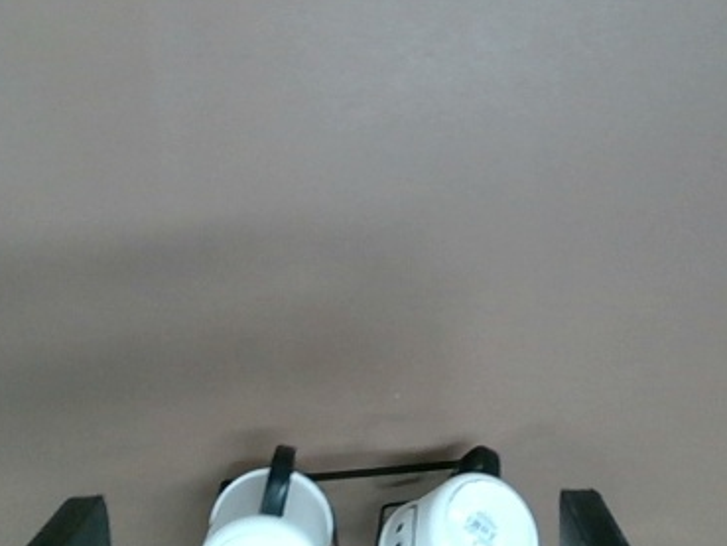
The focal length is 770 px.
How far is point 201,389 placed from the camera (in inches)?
25.90

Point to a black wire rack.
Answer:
[422, 464]

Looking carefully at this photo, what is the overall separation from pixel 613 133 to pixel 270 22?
292 mm

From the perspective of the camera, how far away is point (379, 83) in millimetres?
605

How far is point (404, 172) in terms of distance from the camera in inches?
24.45

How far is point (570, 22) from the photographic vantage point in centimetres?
59.7

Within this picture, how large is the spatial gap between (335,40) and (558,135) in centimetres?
19.7

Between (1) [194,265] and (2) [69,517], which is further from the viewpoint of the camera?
(1) [194,265]

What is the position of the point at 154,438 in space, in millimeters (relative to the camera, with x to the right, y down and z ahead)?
(-178, 141, 667)

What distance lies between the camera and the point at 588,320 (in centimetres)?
65.1

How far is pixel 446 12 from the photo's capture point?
0.594 meters

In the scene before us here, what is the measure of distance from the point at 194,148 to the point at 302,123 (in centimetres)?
9.0

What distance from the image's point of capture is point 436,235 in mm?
633

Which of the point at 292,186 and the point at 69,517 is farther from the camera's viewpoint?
the point at 292,186

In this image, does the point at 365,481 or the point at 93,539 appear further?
the point at 365,481

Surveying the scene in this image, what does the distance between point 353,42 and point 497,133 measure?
0.451 ft

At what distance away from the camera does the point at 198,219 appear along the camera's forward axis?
0.626 m

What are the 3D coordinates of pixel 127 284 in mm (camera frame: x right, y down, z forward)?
(-195, 9, 637)
